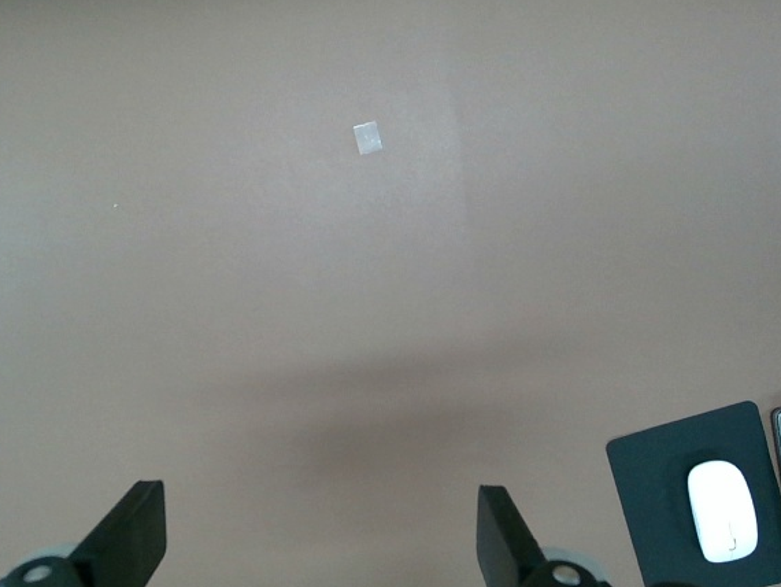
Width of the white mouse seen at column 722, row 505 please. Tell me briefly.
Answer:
Roughly 2.4 inches.
